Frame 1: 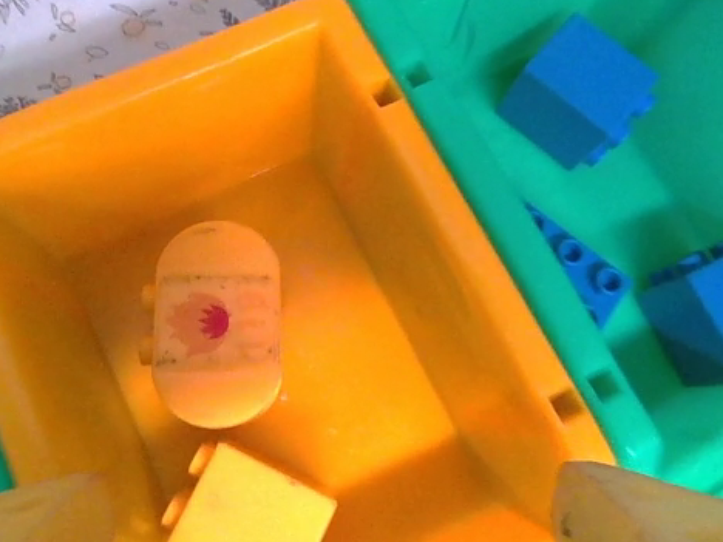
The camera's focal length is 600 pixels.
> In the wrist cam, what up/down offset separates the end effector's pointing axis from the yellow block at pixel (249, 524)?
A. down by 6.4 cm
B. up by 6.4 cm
A. down by 6.4 cm
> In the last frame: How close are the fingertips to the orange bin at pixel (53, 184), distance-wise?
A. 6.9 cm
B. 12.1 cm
B. 12.1 cm
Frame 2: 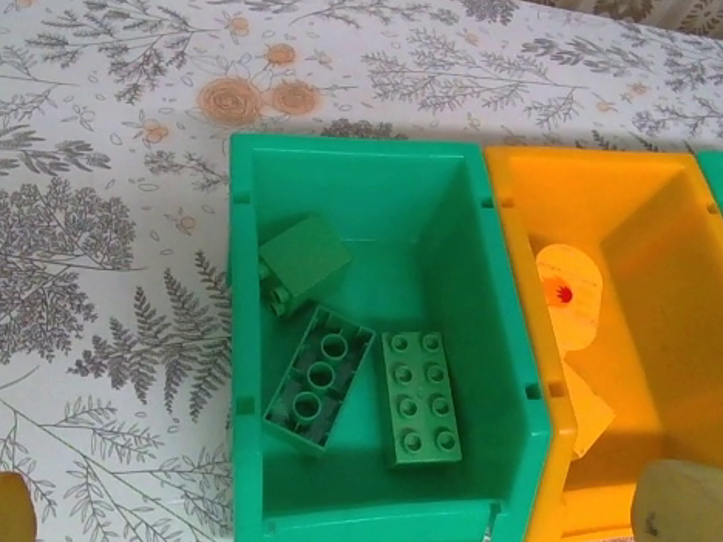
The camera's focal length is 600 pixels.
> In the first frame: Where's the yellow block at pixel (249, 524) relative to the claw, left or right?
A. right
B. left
B. left
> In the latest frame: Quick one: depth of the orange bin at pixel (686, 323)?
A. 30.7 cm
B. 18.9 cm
A. 30.7 cm
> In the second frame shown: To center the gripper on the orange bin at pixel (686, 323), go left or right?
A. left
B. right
B. right
